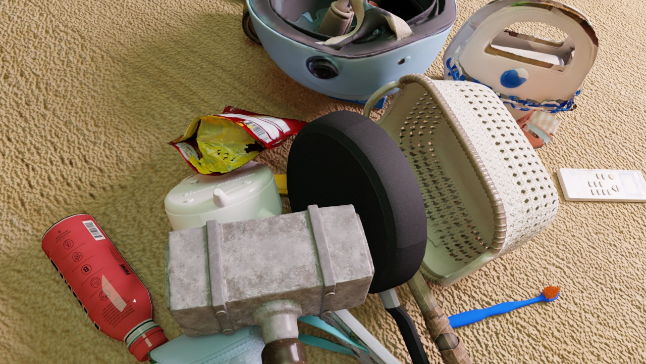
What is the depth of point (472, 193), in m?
0.50
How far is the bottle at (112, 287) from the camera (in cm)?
50.6
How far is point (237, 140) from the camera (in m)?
0.55
